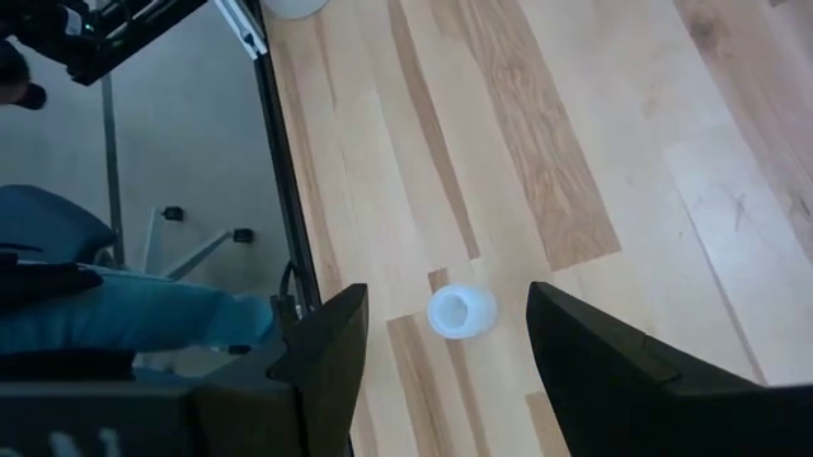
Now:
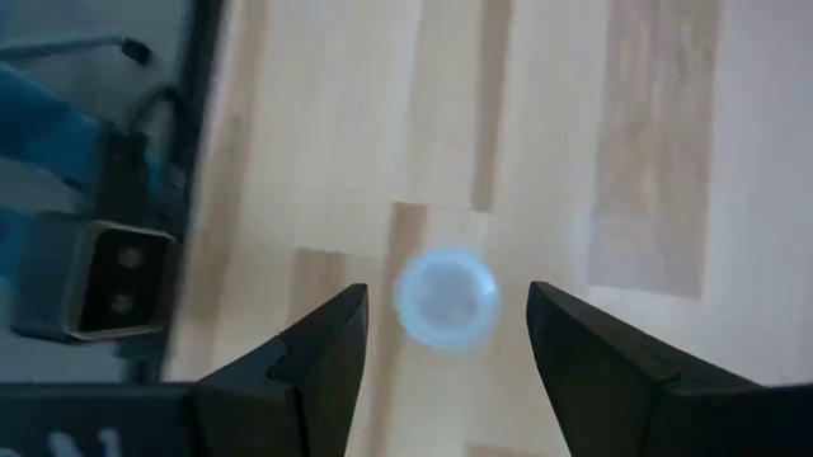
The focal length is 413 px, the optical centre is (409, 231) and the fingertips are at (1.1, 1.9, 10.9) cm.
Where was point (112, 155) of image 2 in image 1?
[281, 314]
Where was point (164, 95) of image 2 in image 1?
[290, 269]
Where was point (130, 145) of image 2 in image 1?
[287, 304]
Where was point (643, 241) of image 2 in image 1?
[573, 232]
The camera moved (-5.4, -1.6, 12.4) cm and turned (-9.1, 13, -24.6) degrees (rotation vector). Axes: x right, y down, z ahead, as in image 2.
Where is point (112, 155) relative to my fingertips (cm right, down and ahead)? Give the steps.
Same point in image 1: (281, 314)
Lens distortion: small
Without the rotation = (281, 314) rotated by (9.1, -13, 24.6) degrees = (161, 167)
Disparity in x = 161 - 112 = 49 px
Pixels from centre = 161 - 409 = -248 px
Depth = (focal length * move right - pixels from centre * move ahead) / disparity = (413 * (-5.4) - (-248) * 12.4) / 49 = (-2230.2 - (-3075.2)) / 49 = 845 / 49 = 17.2 cm
Right of the camera ~ -12.6 cm
Down from the camera ~ -3.3 cm
Offset = (right, down, depth) - fingertips = (-12.6, -3.3, 17.2) - (1.1, 1.9, 10.9) = (-13.7, -5.2, 6.3) cm
If I closed now, would that point be between the fingertips? no
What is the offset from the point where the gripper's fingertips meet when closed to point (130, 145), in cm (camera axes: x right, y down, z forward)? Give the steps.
Same point in image 1: (287, 304)
Lens distortion: small
Without the rotation = (287, 304) rotated by (9.1, -13, 24.6) degrees = (172, 159)
Disparity in x = 172 - 130 = 42 px
Pixels from centre = 172 - 409 = -237 px
Depth = (focal length * move right - pixels from centre * move ahead) / disparity = (413 * (-5.4) - (-237) * 12.4) / 42 = (-2230.2 - (-2938.8)) / 42 = 708.6 / 42 = 16.9 cm
Right of the camera ~ -11.6 cm
Down from the camera ~ -3.6 cm
Offset = (right, down, depth) - fingertips = (-11.6, -3.6, 16.9) - (1.1, 1.9, 10.9) = (-12.7, -5.5, 6.0) cm
If I closed now, would that point be between the fingertips? no
